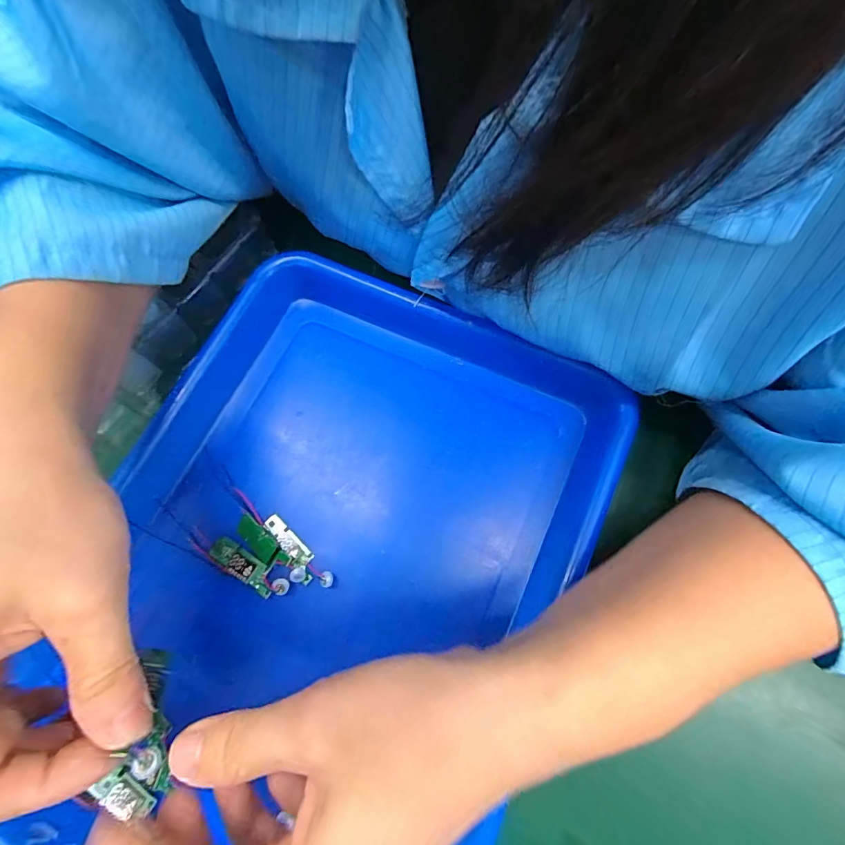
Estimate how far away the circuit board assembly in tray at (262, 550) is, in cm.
22.4
